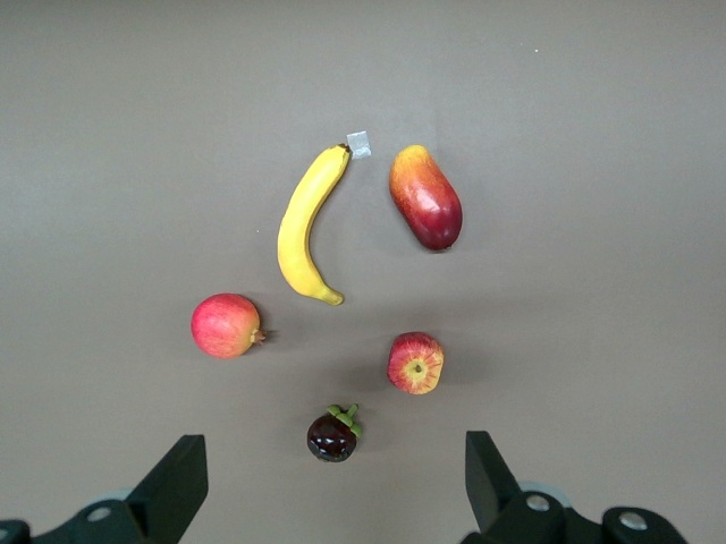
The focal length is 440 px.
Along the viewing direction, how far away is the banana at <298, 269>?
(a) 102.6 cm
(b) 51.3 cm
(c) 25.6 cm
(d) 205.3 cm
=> b
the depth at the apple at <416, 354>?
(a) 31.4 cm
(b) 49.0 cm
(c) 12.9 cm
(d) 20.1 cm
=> b
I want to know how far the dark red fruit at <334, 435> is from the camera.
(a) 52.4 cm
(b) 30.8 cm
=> a
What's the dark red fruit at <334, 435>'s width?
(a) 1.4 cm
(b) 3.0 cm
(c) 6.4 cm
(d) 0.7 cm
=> c
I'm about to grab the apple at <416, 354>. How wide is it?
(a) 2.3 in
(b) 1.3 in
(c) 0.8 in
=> a
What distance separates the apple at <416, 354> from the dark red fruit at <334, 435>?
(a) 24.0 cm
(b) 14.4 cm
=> b
